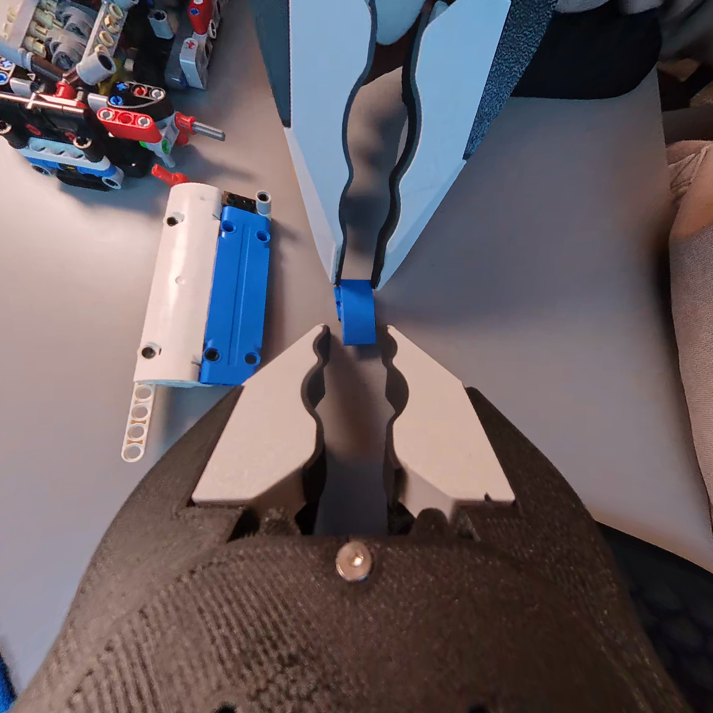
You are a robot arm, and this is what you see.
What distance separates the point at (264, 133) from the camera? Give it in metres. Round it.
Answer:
0.17 m
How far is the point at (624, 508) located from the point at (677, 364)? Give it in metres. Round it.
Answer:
0.09 m
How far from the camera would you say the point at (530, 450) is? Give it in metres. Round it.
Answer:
0.07 m
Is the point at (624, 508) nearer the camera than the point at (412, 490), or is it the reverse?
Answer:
the point at (412, 490)
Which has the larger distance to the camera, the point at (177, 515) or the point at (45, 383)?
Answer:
the point at (45, 383)
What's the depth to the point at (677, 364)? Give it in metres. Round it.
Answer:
0.17 m
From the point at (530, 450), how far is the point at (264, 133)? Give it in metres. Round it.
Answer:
0.21 m
